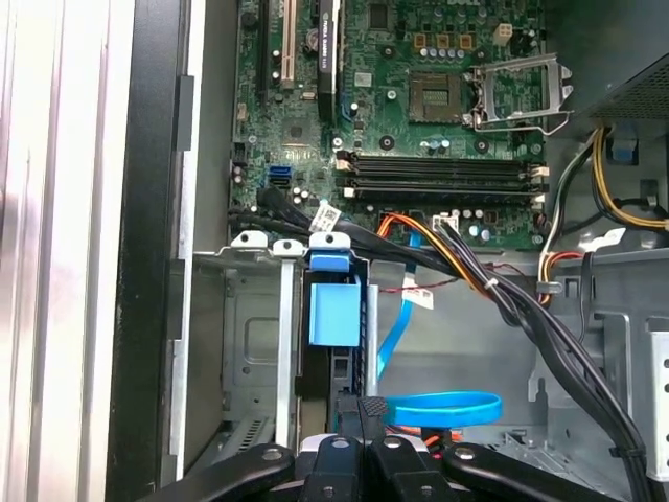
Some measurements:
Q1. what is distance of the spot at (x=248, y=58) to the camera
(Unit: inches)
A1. 12.9

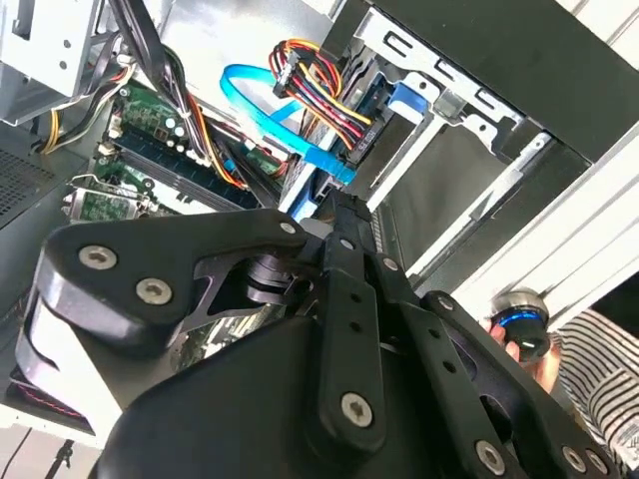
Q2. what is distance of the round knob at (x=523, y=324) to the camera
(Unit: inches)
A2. 16.7

